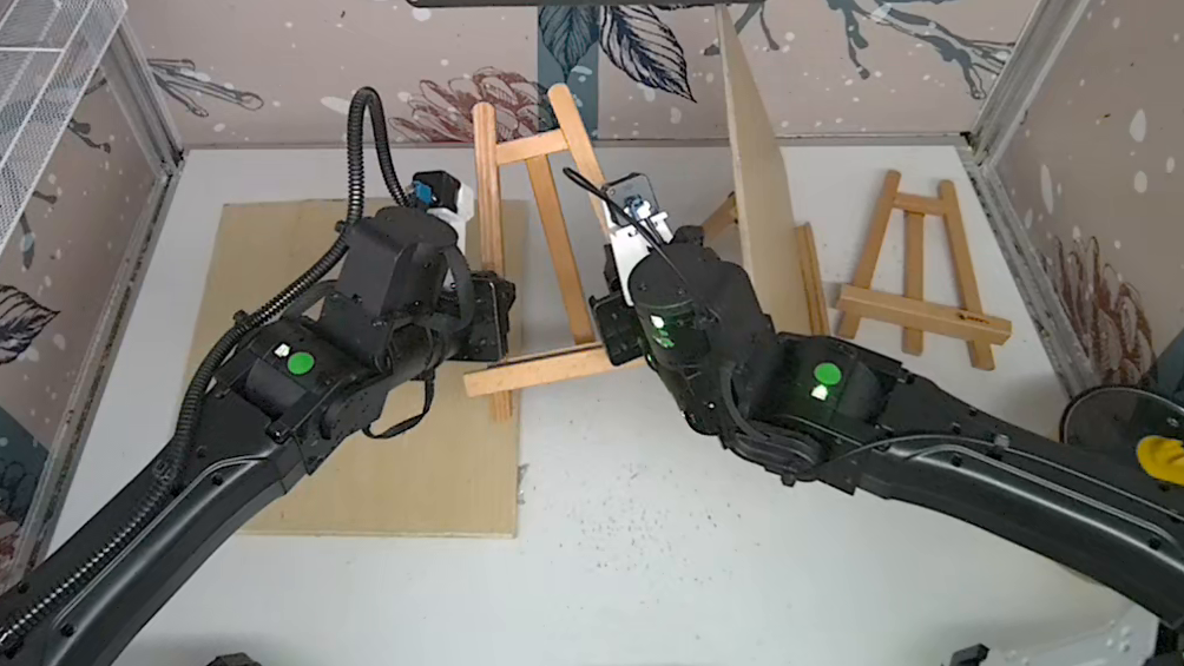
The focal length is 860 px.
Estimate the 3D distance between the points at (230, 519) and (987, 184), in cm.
113.7
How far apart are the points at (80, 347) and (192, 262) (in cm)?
16.7
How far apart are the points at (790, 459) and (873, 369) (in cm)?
7.6
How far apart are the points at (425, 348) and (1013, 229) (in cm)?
95.8
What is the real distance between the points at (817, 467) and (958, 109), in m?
0.900
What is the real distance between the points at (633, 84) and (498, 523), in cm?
62.4
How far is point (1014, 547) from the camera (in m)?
0.479
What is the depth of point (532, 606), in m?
0.832
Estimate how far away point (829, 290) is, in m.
1.018
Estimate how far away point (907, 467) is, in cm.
47.0
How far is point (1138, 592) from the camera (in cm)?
43.4
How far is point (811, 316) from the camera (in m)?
0.982
